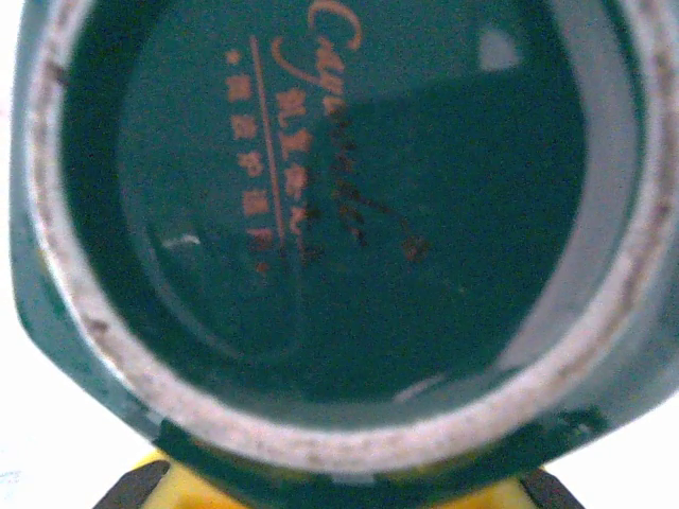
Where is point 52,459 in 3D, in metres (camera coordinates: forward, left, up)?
(0.366, 0.254, -0.179)

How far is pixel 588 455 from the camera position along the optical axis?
0.267 metres

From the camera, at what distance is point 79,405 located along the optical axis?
37.2 centimetres

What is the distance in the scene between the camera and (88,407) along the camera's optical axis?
369mm

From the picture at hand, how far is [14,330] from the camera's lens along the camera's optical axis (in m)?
0.412

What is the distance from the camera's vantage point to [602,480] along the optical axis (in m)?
0.260

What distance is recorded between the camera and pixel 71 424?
369mm

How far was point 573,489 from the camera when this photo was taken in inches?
10.39

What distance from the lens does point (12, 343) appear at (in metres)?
0.408

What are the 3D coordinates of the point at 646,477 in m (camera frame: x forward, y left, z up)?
(0.255, -0.189, -0.135)

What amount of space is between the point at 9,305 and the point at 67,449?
0.538ft

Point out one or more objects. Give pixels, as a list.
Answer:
- mug [340, 212]
